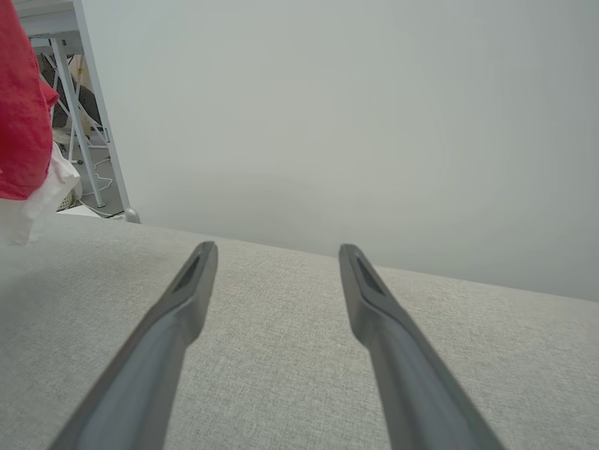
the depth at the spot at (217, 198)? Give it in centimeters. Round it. 62 cm
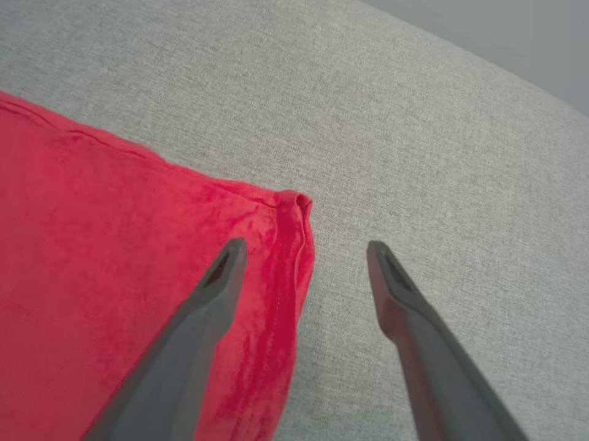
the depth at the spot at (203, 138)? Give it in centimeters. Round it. 15 cm
